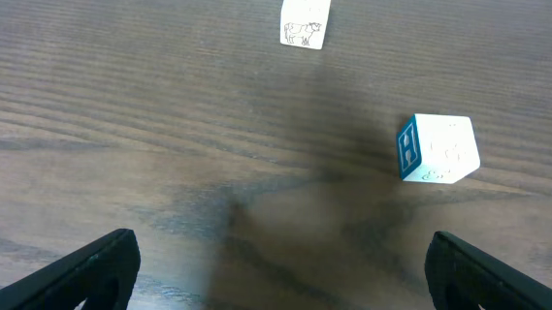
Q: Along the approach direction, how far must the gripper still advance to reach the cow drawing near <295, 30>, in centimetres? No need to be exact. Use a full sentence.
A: The approach-axis offset between the TCP and the cow drawing near <295, 30> is 15 cm.
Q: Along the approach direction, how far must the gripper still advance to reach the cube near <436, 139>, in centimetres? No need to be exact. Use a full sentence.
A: The approach-axis offset between the TCP and the cube near <436, 139> is 8 cm.
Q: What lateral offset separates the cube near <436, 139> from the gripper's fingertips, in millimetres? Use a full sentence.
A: The lateral offset of the cube near <436, 139> from the gripper fingertips is 83 mm to the right.
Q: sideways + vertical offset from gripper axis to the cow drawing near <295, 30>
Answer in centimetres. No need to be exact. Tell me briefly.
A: Shift 1 cm to the right and 4 cm up.
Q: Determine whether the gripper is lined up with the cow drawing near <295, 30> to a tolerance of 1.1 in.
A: No.
